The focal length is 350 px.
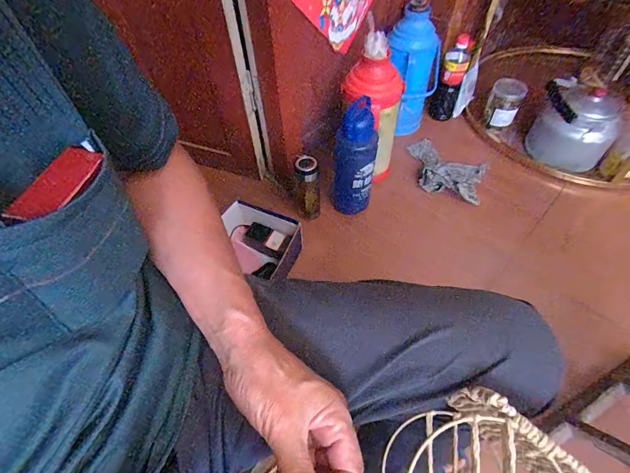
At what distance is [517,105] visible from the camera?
40.89 inches

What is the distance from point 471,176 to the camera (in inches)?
40.60

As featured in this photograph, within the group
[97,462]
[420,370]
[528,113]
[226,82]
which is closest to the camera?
[97,462]

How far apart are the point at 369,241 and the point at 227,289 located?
2.354 ft

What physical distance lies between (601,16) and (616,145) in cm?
39.4

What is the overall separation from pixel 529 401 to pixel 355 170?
643 mm

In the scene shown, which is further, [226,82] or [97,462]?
[226,82]

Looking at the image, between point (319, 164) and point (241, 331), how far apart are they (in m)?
0.670

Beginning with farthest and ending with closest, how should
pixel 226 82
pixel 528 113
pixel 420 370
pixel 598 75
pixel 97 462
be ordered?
pixel 598 75
pixel 528 113
pixel 226 82
pixel 420 370
pixel 97 462

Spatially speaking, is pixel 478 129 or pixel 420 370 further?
pixel 478 129

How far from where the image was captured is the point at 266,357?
28.1 centimetres

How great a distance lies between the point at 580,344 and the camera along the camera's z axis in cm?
75.9

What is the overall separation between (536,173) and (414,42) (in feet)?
1.676

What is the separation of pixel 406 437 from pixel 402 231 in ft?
2.140

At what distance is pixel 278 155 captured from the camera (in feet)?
3.116

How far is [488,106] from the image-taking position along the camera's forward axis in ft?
3.541

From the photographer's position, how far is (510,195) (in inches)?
38.85

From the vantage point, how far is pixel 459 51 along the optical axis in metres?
1.029

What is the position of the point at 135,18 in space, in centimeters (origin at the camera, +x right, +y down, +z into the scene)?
(-38.2, -46.4, 73.9)

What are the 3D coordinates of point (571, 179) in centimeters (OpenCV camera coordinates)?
(73.5, -16.2, 99.2)

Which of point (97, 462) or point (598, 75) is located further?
point (598, 75)

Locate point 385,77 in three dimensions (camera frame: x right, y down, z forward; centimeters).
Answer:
(16.7, -37.6, 82.3)

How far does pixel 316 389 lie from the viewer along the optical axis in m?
0.278
